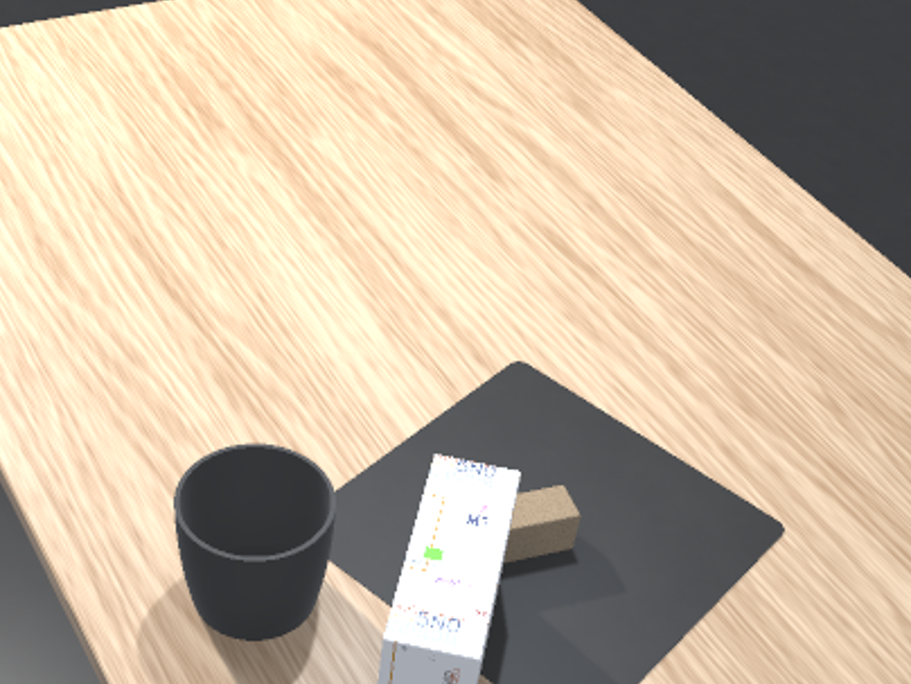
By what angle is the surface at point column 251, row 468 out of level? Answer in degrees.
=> 88 deg.
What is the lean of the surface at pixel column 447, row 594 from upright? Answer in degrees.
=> 90 deg.
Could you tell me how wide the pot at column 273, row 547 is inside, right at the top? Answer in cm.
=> 10.5 centimetres.
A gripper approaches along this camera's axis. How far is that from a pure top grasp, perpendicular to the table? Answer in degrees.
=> 50 deg.
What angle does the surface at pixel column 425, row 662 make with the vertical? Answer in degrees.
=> 0 deg.
